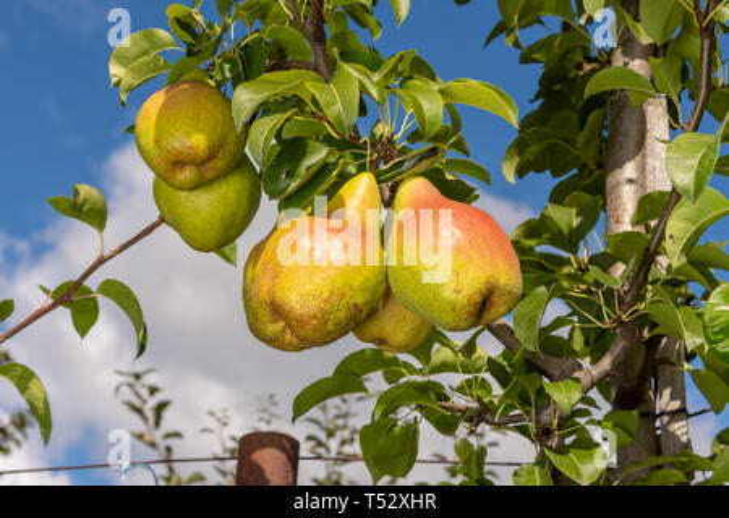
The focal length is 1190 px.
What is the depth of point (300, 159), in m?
0.682
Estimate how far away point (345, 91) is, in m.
0.651
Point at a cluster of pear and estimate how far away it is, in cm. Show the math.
Location: (379, 284)
Opposite edges: (243, 290), (515, 254)
Span in the image = √((515 − 243)² + (290 − 254)²) = 274 px
Physical span ≈ 15.0 cm
Distance = focal length × physical span ÷ span in the image = 1190 × 15.0 ÷ 274 = 65.1 cm
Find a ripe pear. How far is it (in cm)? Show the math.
Location: (318, 272)
Opposite edges: (264, 342), (378, 190)
Span in the image = √((378 − 264)² + (342 − 190)²) = 190 px
Physical span ≈ 10.3 cm
Distance = focal length × physical span ÷ span in the image = 1190 × 10.3 ÷ 190 = 64.5 cm
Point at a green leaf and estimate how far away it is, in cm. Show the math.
Location: (269, 91)
Opposite edges: (234, 107), (315, 73)
Span in the image = √((315 − 234)² + (107 − 73)²) = 88 px
Physical span ≈ 4.9 cm
Distance = focal length × physical span ÷ span in the image = 1190 × 4.9 ÷ 88 = 66.3 cm
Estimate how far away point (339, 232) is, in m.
0.648
